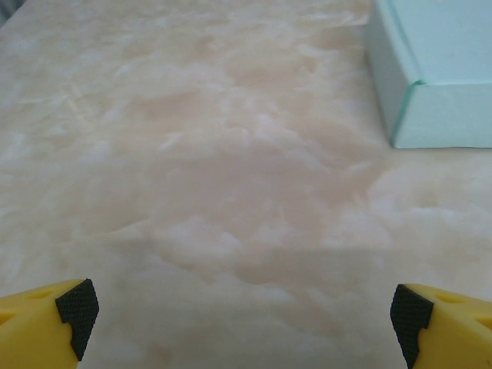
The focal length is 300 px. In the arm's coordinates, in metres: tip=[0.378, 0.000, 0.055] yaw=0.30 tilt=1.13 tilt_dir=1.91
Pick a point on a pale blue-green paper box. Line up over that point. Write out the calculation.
Pale blue-green paper box: pixel (429, 46)
Spot straight below the gripper: (251, 330)
Error right in the image ≈ 0.099 m
Error up in the image ≈ 0.125 m
Image right, in the arm's axes = (cos(yaw), sin(yaw)) = (cos(0.30), sin(0.30)) = (0.955, 0.296)
Image up, in the arm's axes = (-sin(yaw), cos(yaw)) = (-0.296, 0.955)
Move = error right × image right + error up × image up = 0.099 × (0.955, 0.296) + 0.125 × (-0.296, 0.955) = (0.058, 0.149) m
New position = tip + move = (0.378, 0.000) + (0.058, 0.149) = (0.436, 0.149) m
Length of the move = √(0.058² + 0.149²) = 0.160 m
Lined up before moving (within 0.02 m)? 0.160 ≥ 0.02, so no
